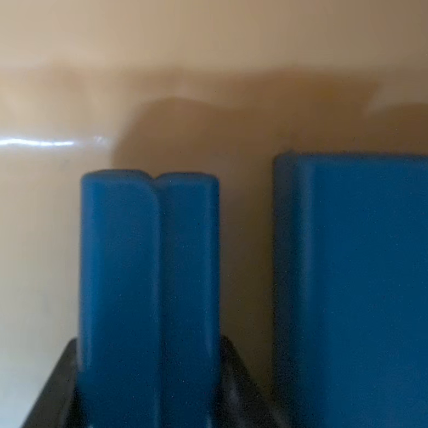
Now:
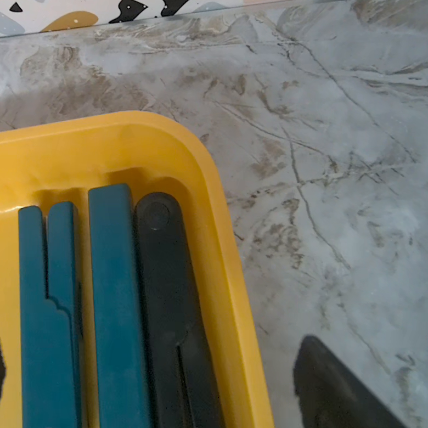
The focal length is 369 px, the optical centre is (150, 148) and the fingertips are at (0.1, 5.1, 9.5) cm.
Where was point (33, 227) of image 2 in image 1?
[131, 230]
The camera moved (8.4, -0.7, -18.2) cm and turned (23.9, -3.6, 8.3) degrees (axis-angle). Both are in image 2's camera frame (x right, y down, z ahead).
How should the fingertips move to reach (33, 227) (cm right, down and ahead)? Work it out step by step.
Match in image 1: (131, 230)
Lens distortion: small
With the camera's turn undone = (131, 230) rotated by (-23.9, 3.6, -8.3) degrees = (180, 420)
Disparity in y = 420 - 227 = 193 px
Pixels from centre = 420 - 148 = 272 px
Depth = (focal length * move down - pixels from centre * move ahead) / disparity = (369 * (-0.7) - 272 * (-18.2)) / 193 = (-258.3 - (-4950.4)) / 193 = 4692.1 / 193 = 24.3 cm
Right of the camera ≈ -7.7 cm
Down from the camera ≈ 4.9 cm
Offset = (right, down, depth) - fingertips = (-7.7, 4.9, 24.3) - (0.1, 5.1, 9.5) = (-7.8, -0.2, 14.8) cm
If I closed now, would that point be between the fingertips? no
